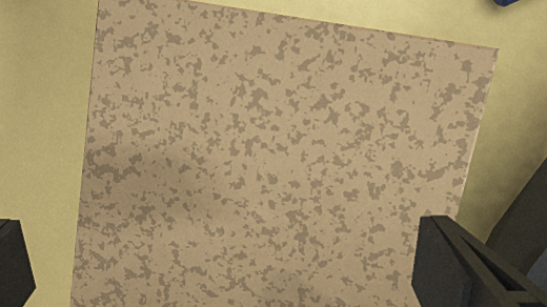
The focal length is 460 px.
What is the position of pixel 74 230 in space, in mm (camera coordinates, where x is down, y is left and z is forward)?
(28, 73, 166)

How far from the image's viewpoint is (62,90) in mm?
157

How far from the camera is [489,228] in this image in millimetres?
143

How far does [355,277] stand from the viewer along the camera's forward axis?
0.131 metres

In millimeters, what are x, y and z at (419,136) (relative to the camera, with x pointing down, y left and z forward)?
(-5, -39, 121)

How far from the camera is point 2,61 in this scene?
15.9 cm

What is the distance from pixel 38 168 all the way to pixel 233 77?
8.7 centimetres

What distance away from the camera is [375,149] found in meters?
0.124

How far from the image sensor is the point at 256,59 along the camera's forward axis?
125mm

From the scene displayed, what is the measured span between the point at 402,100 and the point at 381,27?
2.9 cm

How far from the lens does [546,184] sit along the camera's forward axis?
0.421 ft

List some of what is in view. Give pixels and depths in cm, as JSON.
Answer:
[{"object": "box", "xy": [264, 169], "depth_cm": 13.0}]

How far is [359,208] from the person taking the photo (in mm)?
127

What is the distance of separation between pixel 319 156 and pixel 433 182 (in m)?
0.031
